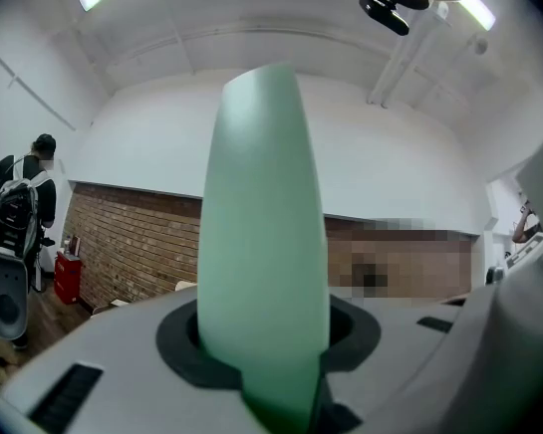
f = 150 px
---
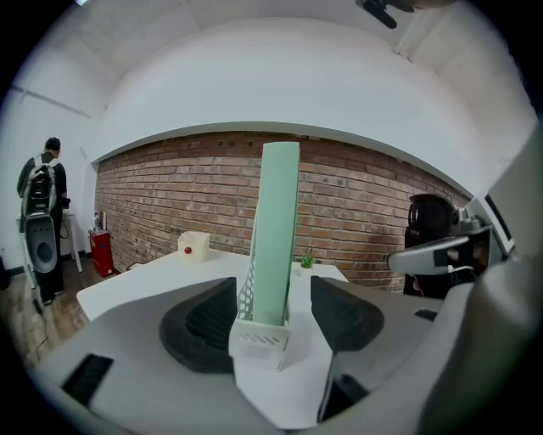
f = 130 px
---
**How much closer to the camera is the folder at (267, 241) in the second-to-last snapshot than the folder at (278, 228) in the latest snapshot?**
6.3 centimetres

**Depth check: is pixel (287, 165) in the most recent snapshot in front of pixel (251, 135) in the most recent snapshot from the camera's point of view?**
yes

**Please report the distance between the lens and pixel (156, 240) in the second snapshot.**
approximately 76.3 centimetres

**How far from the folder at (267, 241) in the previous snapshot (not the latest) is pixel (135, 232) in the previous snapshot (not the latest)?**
approximately 152.6 centimetres

